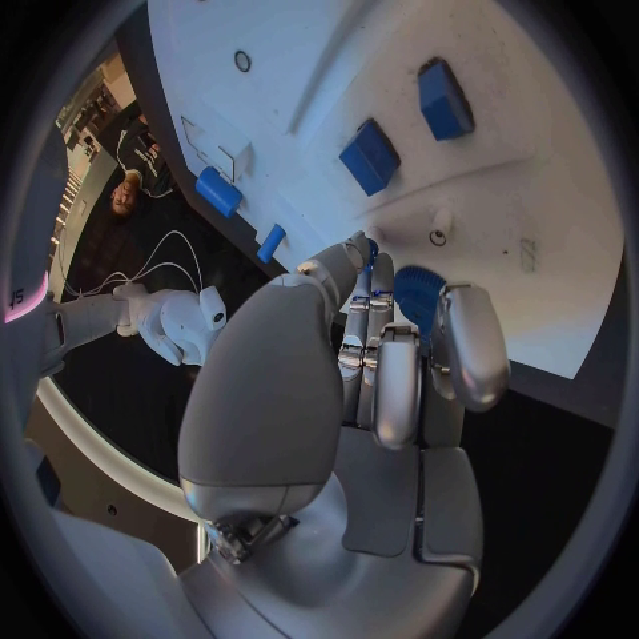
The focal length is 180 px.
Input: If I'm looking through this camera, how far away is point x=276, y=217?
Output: I'd estimate 19.6 cm.
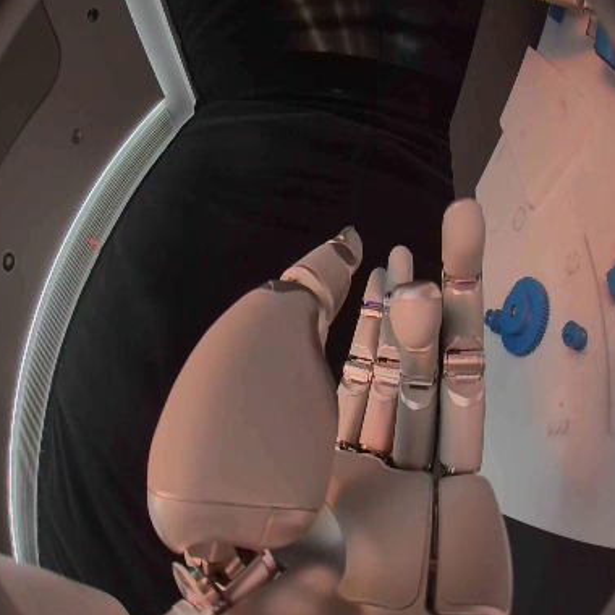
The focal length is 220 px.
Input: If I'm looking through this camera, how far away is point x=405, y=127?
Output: I'd estimate 93.0 cm.
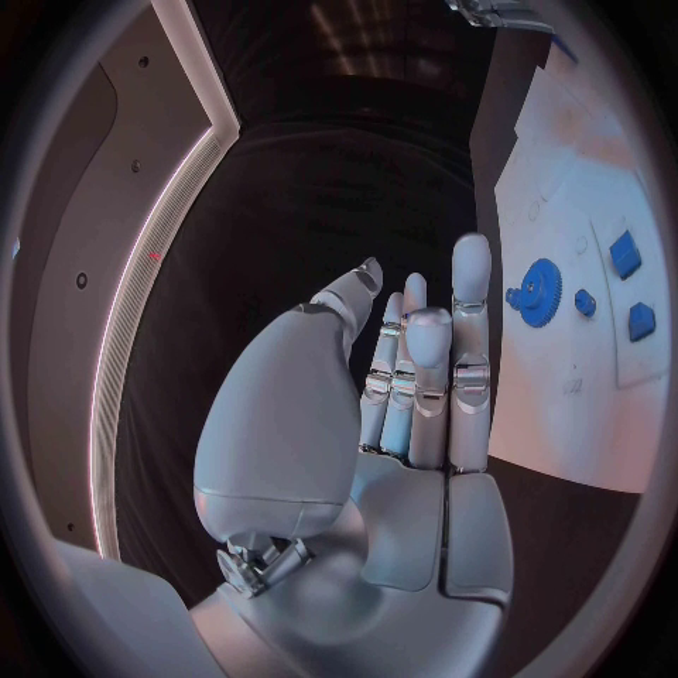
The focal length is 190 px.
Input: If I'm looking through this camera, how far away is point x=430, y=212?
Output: I'd estimate 71.1 cm.
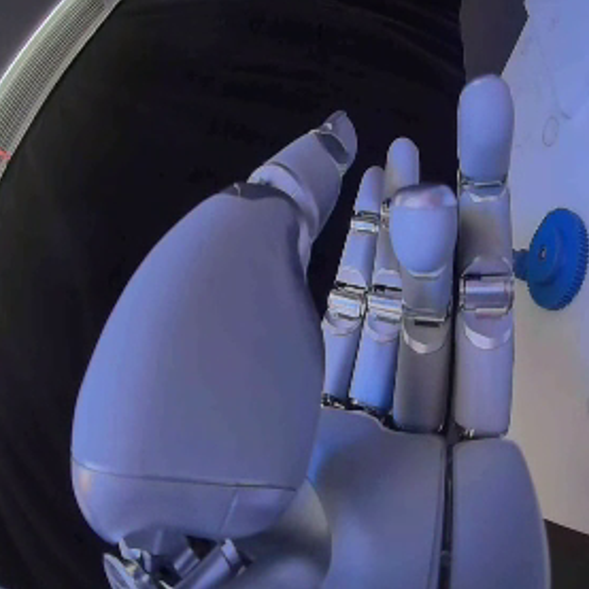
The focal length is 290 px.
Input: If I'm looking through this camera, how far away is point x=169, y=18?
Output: I'd estimate 93.8 cm.
